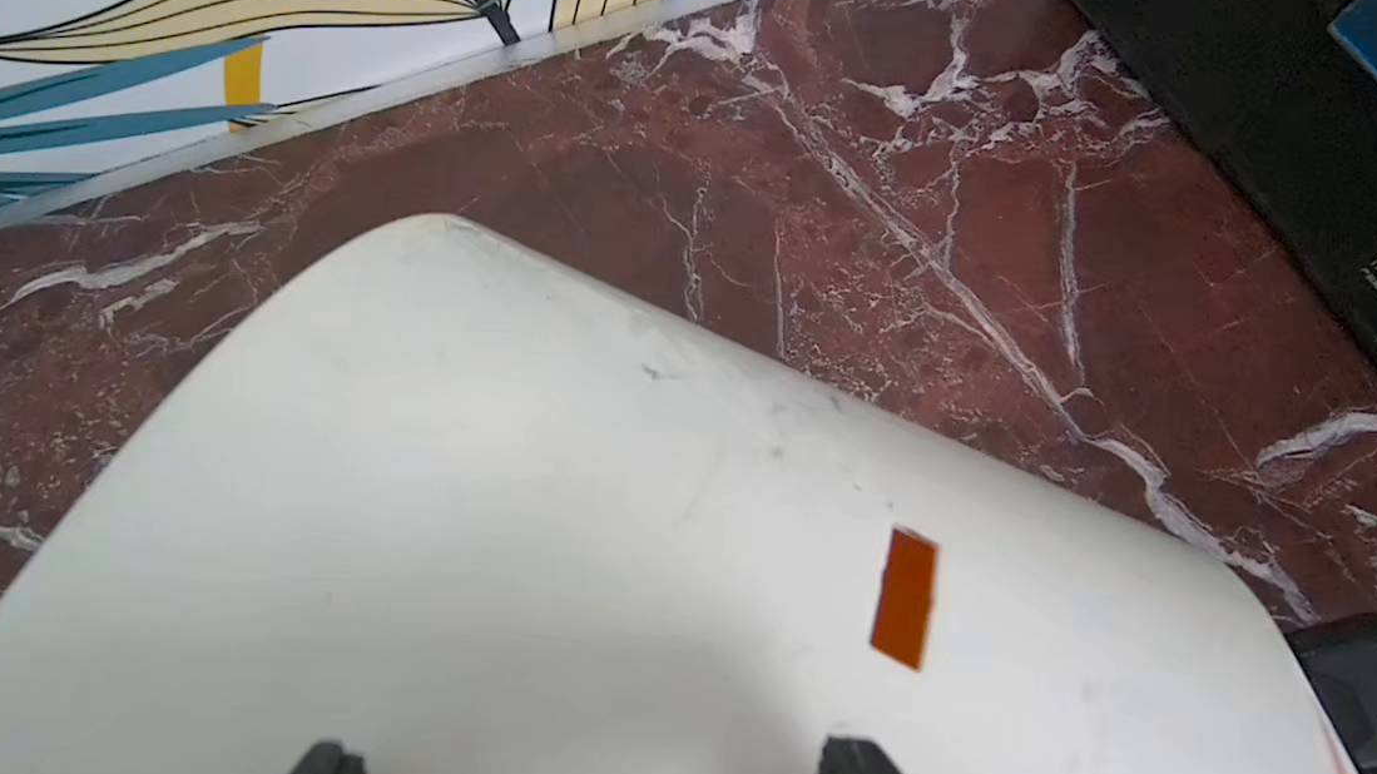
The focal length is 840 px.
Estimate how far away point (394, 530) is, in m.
0.12
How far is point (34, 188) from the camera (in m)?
0.45
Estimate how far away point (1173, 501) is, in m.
0.37
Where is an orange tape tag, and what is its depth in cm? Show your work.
Pixel: (906, 596)
Opposite edges: (895, 660), (918, 533)
Size in the image = sqrt((918 - 895)**2 + (660 - 533)**2) = 129 px
Actual size ~ 1.8 cm
Depth = focal length * actual size / size in the image = 840 * 1.8 / 129 = 11.7 cm
